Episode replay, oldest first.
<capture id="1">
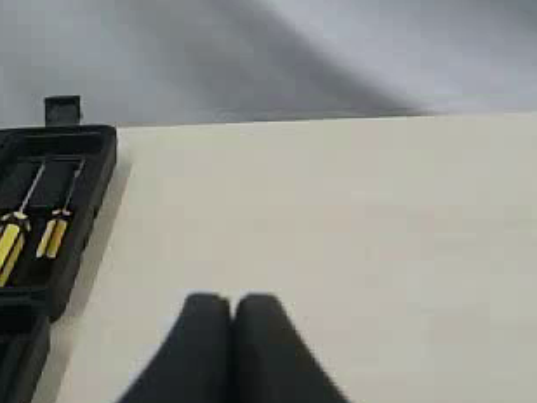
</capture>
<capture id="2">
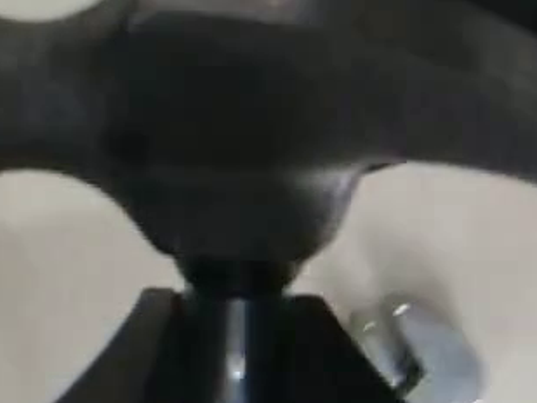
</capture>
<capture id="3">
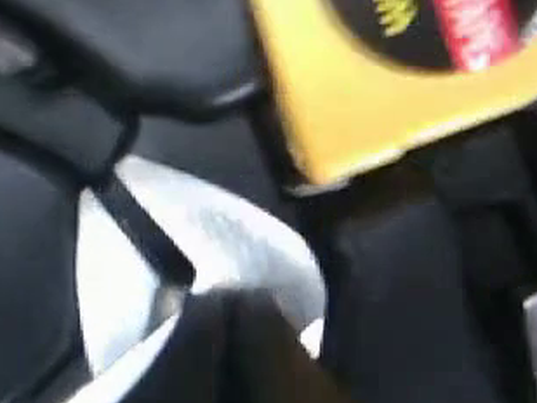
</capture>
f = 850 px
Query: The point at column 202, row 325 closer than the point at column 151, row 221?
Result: yes
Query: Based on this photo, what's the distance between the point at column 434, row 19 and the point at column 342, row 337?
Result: 5.0 cm
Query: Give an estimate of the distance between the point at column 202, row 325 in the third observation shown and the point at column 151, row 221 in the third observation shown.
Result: 2.7 cm
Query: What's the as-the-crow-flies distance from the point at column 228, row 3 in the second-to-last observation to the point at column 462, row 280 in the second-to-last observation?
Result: 17.9 cm
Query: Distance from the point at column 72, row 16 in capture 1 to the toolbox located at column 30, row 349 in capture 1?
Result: 67.1 cm
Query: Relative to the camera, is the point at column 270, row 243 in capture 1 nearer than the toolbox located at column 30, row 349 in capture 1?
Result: no
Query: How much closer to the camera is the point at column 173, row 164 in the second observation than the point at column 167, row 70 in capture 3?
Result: 4.5 cm
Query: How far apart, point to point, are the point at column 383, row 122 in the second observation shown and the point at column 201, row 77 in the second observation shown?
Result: 1.8 cm
